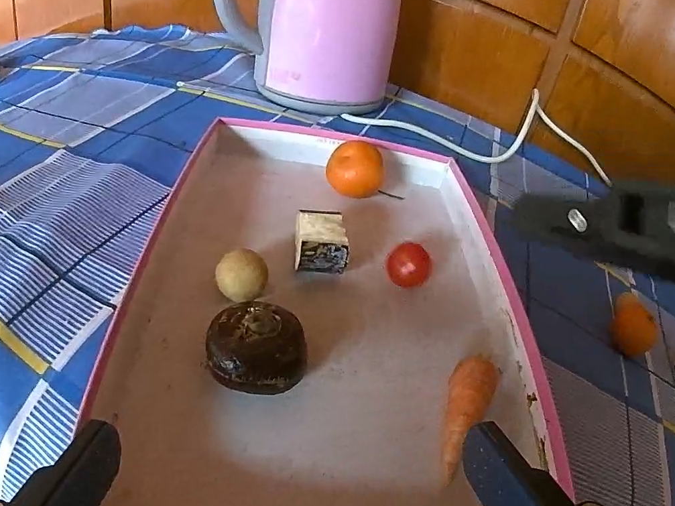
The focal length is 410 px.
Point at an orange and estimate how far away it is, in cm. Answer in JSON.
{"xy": [354, 165], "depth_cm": 25.3}
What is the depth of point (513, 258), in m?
0.269
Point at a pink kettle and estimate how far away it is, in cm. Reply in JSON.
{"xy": [321, 47], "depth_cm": 32.7}
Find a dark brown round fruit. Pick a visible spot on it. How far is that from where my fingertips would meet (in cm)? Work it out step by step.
Where the fingertips would meet: pixel (289, 408), depth: about 13.1 cm
Dark brown round fruit: pixel (254, 344), depth: about 15.7 cm
Forward = object depth - fingertip depth = 15.7 - 13.1 = 2.6 cm
Right of the fingertips: about -1.4 cm
Down from the fingertips: about -1.8 cm
Straight-line distance = sqrt(forward^2 + right^2 + down^2) = sqrt(2.6^2 + (-1.4)^2 + (-1.8)^2) = 3.5 cm
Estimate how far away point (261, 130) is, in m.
0.284
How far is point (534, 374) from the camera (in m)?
0.162
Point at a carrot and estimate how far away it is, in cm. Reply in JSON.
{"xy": [474, 380], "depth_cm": 16.4}
